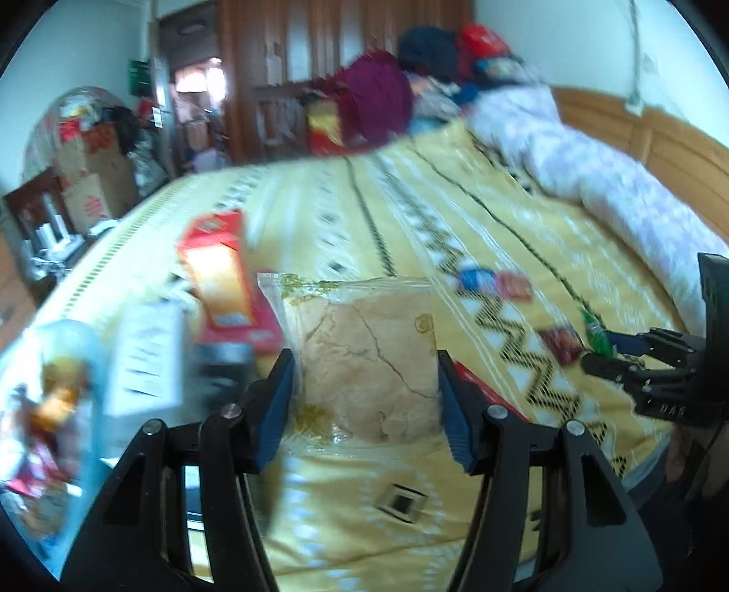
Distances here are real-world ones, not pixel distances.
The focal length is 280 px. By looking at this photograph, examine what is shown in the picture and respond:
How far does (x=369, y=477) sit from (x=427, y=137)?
133.7cm

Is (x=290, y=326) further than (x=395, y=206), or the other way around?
(x=395, y=206)

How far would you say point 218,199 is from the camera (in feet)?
2.489

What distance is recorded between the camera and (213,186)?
2.835ft

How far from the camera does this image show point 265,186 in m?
0.821

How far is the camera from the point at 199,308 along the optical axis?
0.389m

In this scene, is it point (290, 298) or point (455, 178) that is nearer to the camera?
point (290, 298)

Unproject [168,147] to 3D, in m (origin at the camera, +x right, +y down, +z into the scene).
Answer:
(-1.401, -1.038, 1.495)

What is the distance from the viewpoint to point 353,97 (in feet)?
4.128

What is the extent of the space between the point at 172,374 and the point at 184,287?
0.337 meters

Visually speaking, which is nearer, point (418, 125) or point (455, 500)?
point (455, 500)

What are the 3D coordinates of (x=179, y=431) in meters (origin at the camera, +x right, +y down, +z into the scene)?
(-0.053, 0.042, 0.062)

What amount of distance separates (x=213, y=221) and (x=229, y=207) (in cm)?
46.6

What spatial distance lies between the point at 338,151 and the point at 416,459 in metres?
1.589

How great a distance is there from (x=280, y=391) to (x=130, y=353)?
0.549 ft

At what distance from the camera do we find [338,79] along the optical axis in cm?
125.9

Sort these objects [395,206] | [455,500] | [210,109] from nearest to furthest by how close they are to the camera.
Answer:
[455,500] < [395,206] < [210,109]

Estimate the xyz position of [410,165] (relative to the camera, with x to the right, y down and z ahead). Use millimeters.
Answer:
(189, -465, 970)

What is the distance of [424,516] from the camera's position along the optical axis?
17.9 cm

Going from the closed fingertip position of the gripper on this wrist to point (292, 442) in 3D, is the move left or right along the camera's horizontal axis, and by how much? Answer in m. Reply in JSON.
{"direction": "left", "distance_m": 0.027}

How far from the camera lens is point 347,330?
0.103m

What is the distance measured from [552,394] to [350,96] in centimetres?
156.6

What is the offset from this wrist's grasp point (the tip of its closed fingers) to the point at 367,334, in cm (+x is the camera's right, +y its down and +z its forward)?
(0.3, -1.8, -2.8)

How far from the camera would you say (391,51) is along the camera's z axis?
1357mm

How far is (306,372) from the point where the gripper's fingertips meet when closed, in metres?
0.035

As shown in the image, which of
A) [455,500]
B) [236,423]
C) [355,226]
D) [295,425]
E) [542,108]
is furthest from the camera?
[542,108]

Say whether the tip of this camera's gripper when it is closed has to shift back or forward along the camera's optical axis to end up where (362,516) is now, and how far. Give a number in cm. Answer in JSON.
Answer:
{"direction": "forward", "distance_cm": 5.1}
